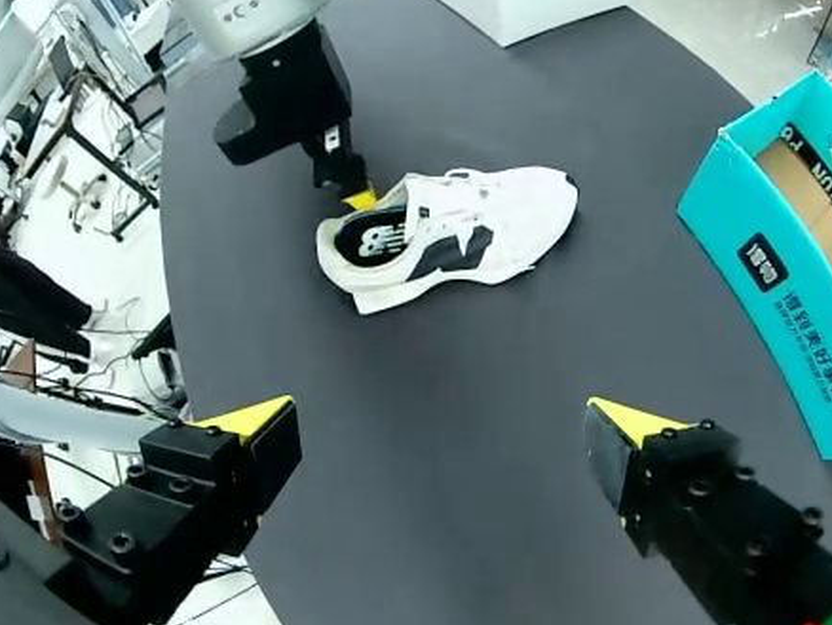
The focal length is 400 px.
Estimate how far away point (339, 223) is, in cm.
40.7
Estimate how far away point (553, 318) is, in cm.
41.8
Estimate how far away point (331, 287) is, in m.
0.478
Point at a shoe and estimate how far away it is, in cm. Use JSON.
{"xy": [460, 225], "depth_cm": 39.2}
